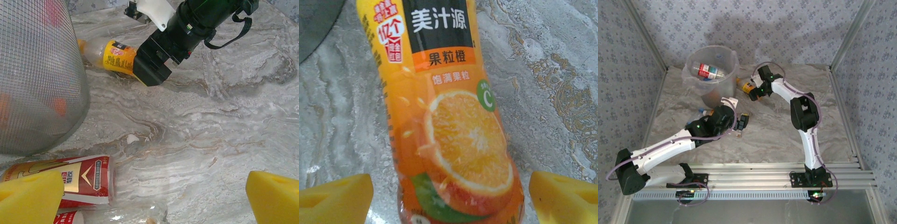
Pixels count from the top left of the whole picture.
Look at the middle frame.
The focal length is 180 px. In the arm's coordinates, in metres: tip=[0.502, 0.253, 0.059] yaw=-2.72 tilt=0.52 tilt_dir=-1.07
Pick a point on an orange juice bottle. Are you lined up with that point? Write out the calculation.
Orange juice bottle: pixel (448, 117)
Where the gripper would land: (451, 181)
Gap right in the picture ~ 0.000 m
Gap up in the picture ~ 0.032 m
Picture right, in the arm's axes = (cos(yaw), sin(yaw)) = (cos(-2.72), sin(-2.72)) = (-0.912, -0.409)
Picture up, in the arm's axes = (-sin(yaw), cos(yaw)) = (0.409, -0.912)
Move = gap right * picture right + gap up * picture up = 0.000 * (-0.912, -0.409) + 0.032 * (0.409, -0.912) = (0.013, -0.029) m
New position = tip + move = (0.502, 0.253) + (0.013, -0.029) = (0.515, 0.224) m
Distance to move = sqrt(0.013**2 + (-0.029)**2) = 0.032 m
Lined up (within 0.02 m)? 0.032 >= 0.02, so no
